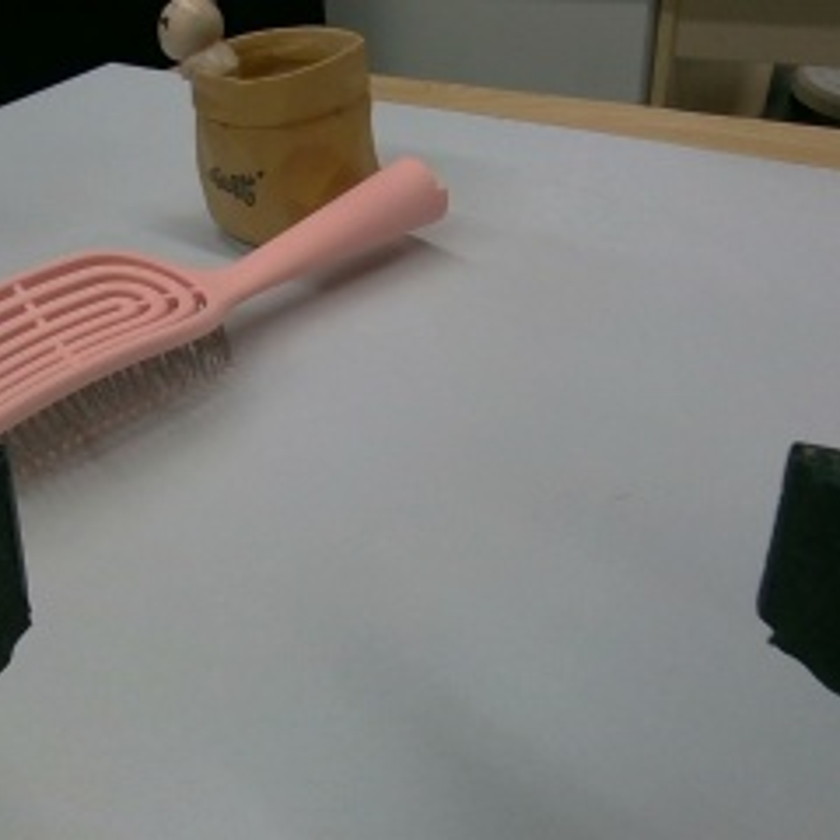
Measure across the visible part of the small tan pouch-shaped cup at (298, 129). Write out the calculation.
Actual span: about 7.5 cm
Edges: (198, 148), (370, 117)
Apparent span = sqrt((370 - 198)^2 + (148 - 117)^2) = 175 px
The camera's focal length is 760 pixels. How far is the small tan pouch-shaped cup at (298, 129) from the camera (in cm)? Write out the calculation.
Depth = focal length * actual span / apparent span = 760 * 7.5 / 175 = 32.6 cm
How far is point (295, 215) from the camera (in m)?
0.32
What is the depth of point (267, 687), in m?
0.18
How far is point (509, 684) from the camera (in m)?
0.17
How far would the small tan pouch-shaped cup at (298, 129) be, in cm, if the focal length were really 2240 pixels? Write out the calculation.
Depth = focal length * actual span / apparent span = 2240 * 7.5 / 175 = 96.0 cm
